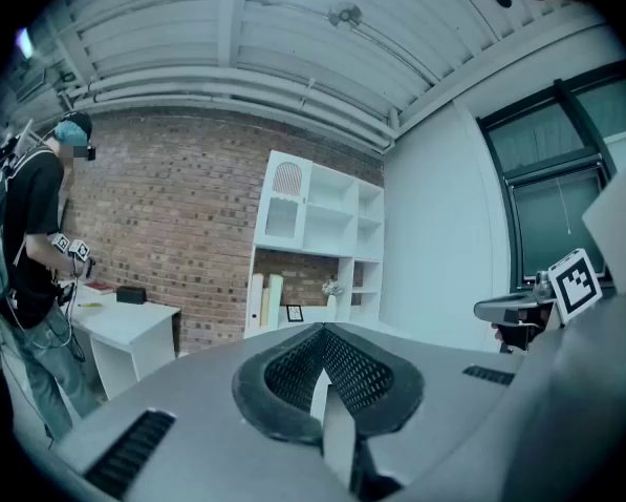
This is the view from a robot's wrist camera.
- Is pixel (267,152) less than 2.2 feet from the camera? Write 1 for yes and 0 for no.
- 0
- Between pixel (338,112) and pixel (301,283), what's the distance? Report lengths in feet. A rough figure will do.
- Around 5 feet.
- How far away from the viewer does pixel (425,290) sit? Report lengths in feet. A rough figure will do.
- 4 feet.
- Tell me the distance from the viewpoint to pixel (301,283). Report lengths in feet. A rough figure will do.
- That's 4 feet.
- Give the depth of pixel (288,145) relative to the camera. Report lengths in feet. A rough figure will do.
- I'd say 4 feet.
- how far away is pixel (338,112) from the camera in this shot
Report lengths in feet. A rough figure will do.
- Pixel (338,112) sits about 4 feet away.
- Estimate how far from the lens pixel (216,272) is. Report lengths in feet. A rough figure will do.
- Pixel (216,272) sits about 4 feet away.
